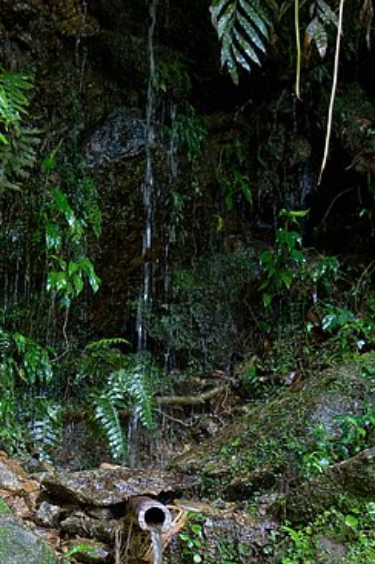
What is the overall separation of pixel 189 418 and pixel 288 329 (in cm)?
126

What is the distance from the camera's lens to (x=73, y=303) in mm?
7501

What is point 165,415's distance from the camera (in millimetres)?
6817

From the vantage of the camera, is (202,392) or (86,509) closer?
(86,509)

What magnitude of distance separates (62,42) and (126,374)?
3.37 meters

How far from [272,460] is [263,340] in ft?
7.86

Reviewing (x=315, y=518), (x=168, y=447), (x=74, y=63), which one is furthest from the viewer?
(x=74, y=63)

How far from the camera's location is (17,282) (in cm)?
714

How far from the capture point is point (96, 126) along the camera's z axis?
25.6 feet

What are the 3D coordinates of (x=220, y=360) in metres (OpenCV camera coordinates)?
(0.33, 0.79, 7.50)

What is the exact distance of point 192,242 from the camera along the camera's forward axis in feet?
25.9

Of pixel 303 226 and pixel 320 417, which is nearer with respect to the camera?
pixel 320 417

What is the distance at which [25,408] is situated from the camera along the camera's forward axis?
659cm

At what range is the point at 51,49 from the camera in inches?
299

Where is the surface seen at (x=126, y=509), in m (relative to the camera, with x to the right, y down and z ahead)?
(-0.40, 1.49, 4.76)

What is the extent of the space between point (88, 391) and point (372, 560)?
142 inches

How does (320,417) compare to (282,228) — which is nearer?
(320,417)

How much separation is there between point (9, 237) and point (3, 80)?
1.68 metres

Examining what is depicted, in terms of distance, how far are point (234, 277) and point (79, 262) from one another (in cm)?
173

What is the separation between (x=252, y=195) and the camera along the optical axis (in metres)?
8.07

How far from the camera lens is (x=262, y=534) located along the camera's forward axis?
4308 mm

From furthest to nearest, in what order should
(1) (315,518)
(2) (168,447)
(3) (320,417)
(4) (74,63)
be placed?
(4) (74,63) → (2) (168,447) → (3) (320,417) → (1) (315,518)

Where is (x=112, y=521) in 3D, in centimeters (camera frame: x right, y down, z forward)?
(-49, 158, 477)
